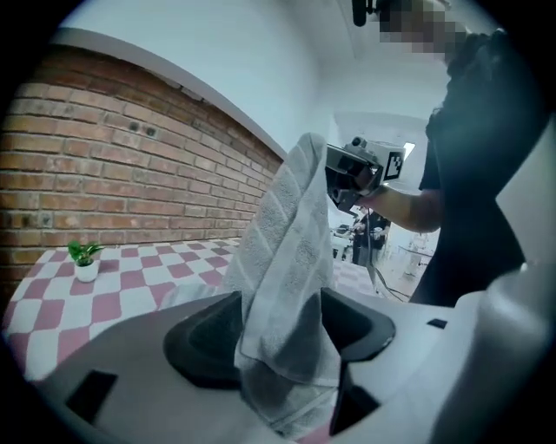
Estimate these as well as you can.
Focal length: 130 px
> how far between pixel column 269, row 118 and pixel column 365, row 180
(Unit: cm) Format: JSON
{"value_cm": 77}
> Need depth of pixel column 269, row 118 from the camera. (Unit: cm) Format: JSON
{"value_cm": 66}
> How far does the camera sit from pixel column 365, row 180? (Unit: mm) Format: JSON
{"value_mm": 188}
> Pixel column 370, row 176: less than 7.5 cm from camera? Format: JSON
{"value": false}
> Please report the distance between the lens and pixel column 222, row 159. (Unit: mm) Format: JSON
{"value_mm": 636}
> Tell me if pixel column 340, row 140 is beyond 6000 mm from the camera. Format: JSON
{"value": false}
